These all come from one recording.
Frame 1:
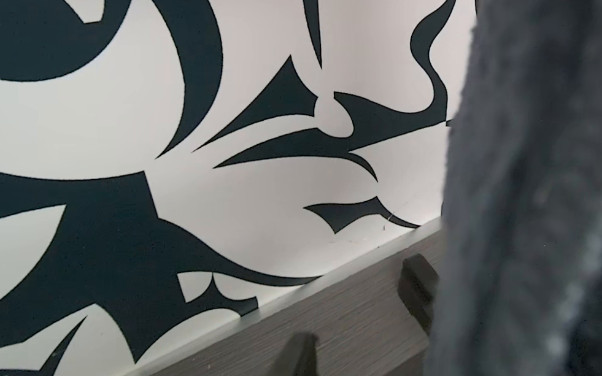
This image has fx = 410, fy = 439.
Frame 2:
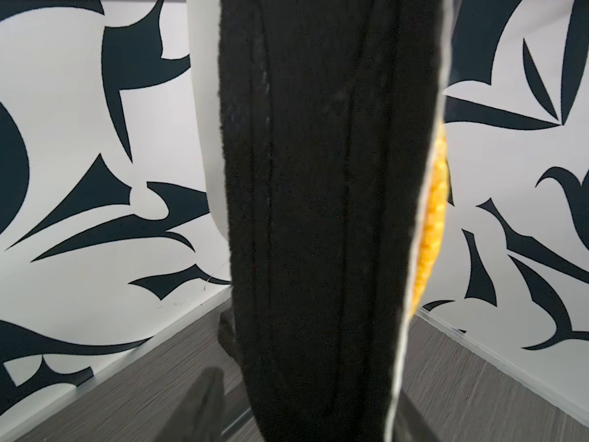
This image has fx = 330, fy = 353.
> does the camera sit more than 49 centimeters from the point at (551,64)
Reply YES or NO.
NO
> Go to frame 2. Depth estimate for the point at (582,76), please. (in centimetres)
33.9 centimeters
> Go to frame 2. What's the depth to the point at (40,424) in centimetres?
34.8 centimeters
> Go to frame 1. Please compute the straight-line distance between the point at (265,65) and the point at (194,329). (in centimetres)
26.4 centimeters
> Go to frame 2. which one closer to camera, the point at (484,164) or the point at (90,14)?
the point at (90,14)
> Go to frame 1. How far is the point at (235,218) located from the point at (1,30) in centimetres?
22.3 centimeters
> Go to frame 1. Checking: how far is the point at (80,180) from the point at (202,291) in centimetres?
15.7 centimeters
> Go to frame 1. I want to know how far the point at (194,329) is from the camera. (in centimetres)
47.0 centimeters
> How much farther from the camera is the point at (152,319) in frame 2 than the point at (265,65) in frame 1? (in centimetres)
8.9 centimeters
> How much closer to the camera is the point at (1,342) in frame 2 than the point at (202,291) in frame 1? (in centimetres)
13.1 centimeters
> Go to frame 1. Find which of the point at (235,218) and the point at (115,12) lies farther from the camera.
the point at (235,218)
